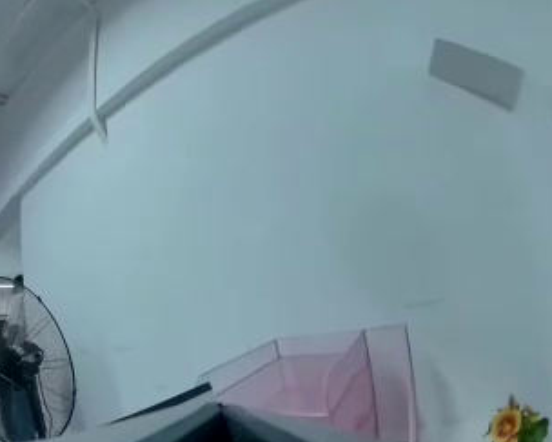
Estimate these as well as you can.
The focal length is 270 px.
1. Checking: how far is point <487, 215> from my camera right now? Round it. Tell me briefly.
Estimated at 23 inches.
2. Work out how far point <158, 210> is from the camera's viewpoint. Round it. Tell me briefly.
Approximately 36 inches.
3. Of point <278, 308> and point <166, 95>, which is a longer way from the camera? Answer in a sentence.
It's point <166, 95>.
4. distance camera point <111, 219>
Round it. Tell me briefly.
39 inches from the camera.
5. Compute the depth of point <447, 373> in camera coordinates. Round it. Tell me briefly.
Roughly 21 inches.
